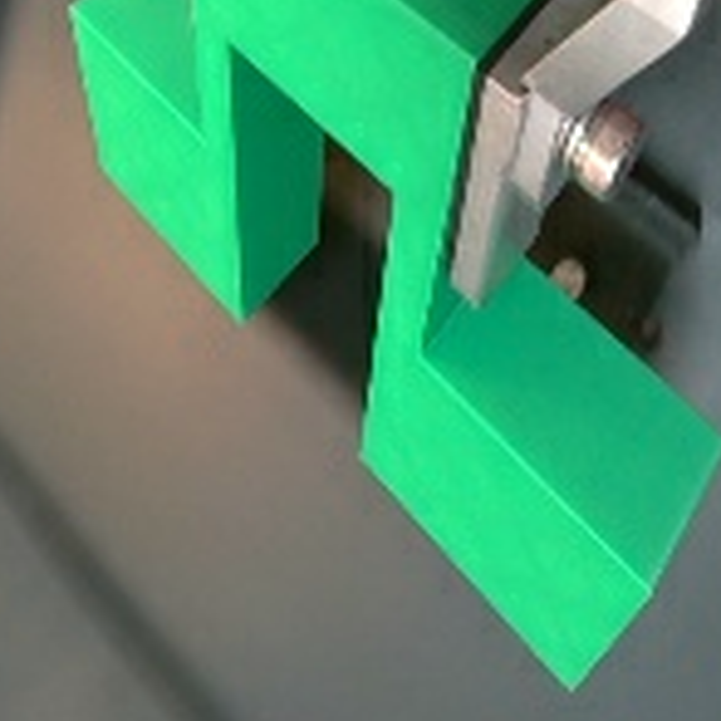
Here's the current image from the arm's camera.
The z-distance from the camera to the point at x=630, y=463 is 14.4 centimeters.
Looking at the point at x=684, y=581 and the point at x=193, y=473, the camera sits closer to the point at x=684, y=581.
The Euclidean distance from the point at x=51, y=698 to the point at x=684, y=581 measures 24.9 centimeters.
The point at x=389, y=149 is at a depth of 12.9 centimeters.
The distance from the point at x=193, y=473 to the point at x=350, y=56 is 21.2 centimeters.
